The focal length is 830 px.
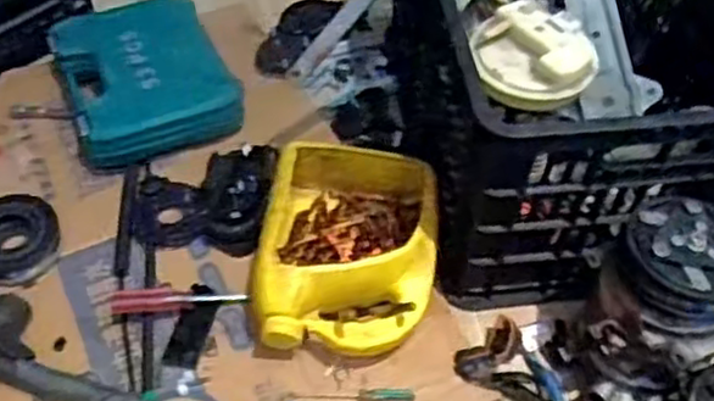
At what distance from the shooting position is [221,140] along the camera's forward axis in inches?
40.95

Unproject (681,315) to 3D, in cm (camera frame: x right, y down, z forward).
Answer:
(28.5, 10.1, 73.8)

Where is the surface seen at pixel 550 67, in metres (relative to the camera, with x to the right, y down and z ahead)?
(0.177, -0.122, 0.774)

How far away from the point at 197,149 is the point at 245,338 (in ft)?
0.937

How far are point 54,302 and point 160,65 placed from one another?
338 mm

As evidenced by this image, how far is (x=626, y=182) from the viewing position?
2.572 ft

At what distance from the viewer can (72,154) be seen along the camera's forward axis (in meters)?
1.053

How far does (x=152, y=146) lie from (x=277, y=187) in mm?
226

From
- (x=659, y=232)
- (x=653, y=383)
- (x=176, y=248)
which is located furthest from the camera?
(x=176, y=248)

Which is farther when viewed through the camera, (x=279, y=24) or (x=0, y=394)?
(x=279, y=24)

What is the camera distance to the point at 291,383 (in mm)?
829

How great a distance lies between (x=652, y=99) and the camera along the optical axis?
893 mm

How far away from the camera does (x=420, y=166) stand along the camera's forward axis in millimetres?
878

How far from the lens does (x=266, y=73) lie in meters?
1.108

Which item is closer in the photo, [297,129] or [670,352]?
[670,352]

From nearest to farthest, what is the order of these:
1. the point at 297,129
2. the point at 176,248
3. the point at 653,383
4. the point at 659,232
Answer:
the point at 659,232
the point at 653,383
the point at 176,248
the point at 297,129

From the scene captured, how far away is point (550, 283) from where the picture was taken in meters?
0.914

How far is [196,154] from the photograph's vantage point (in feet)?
3.402

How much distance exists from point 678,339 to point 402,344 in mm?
258

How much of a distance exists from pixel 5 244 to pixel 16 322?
0.393 ft

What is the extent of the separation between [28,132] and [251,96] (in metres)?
0.292

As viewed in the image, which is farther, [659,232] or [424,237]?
[424,237]

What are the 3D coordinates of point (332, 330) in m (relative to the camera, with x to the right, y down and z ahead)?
(-0.025, 0.129, 0.820)
